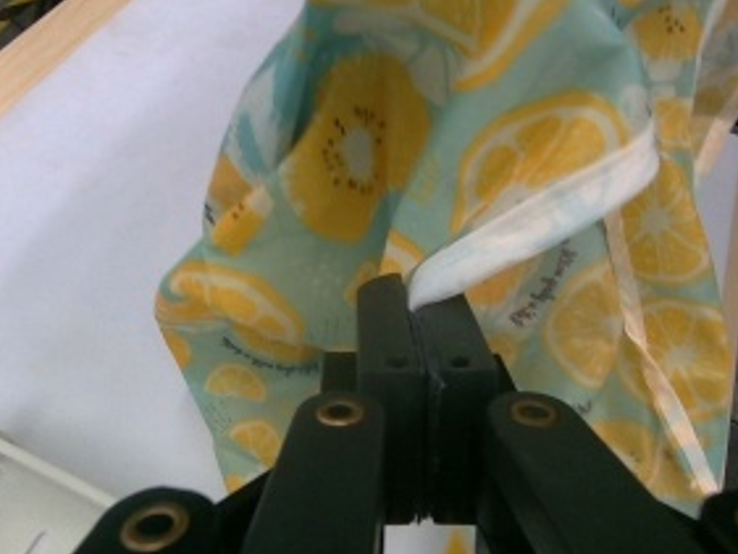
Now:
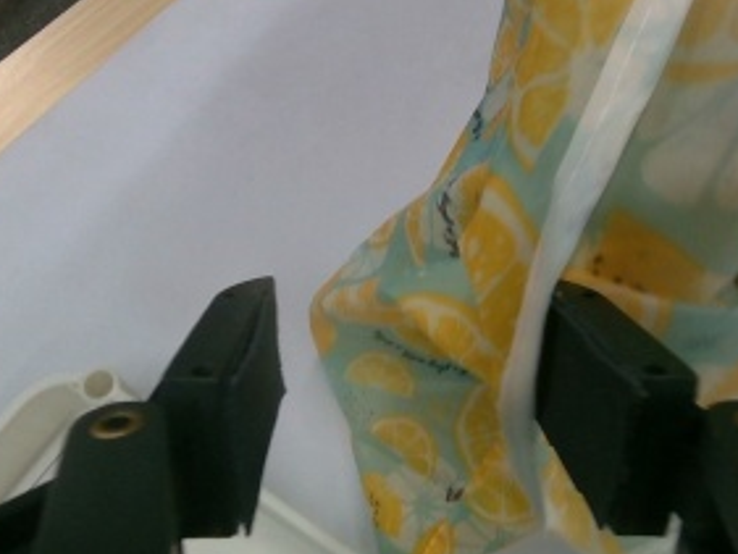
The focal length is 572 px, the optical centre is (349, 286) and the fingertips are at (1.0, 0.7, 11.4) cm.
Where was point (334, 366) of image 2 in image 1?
[195, 379]
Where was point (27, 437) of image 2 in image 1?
out of view
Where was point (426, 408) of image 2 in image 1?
[276, 409]
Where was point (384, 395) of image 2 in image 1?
[240, 402]
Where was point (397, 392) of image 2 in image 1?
[252, 398]
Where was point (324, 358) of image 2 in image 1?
[185, 373]
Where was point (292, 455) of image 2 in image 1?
[165, 474]
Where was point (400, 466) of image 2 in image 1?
[256, 465]
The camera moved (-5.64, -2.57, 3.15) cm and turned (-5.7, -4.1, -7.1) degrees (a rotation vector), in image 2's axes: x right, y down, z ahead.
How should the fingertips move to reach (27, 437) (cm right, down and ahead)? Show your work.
Same point in image 1: out of view, so can't triangulate
Depth ≈ 24.8 cm
Right of the camera = (x − centre x) × depth ÷ focal length = (27 − 349) × 24.8 ÷ 572 = -14.0 cm
Down from the camera = (y − centre y) × depth ÷ focal length = (437 − 286) × 24.8 ÷ 572 = 6.5 cm
From the fingertips = (right, down, depth) − fingertips = (-14.0, 6.5, 24.8) − (1.0, 0.7, 11.4) = (-15.0, 5.8, 13.4) cm
Would the fingertips close on that exact spot? no
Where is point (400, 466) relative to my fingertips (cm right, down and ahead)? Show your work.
Same point in image 1: (256, 465)
Lens distortion: small
Without the rotation = (256, 465) rotated by (5.7, 4.1, 7.1) degrees = (282, 393)
Shift in x = 282 − 400 = -118 px
Pixels from centre = 282 − 349 = -67 px
Depth = (focal length × move right − pixels from centre × move ahead) ÷ shift = (572 × (-5.64) − (-67) × 3.15) ÷ (-118) = (-3226.08 − (-211.05)) ÷ (-118) = -3015.03 ÷ (-118) = 25.6 cm
Right of the camera = (x − centre x) × depth ÷ focal length = (400 − 349) × 25.6 ÷ 572 = 2.3 cm
Down from the camera = (y − centre y) × depth ÷ focal length = (466 − 286) × 25.6 ÷ 572 = 8.1 cm
From the fingertips = (right, down, depth) − fingertips = (2.3, 8.1, 25.6) − (1.0, 0.7, 11.4) = (1.3, 7.4, 14.2) cm
Would the fingertips close on that exact spot? no
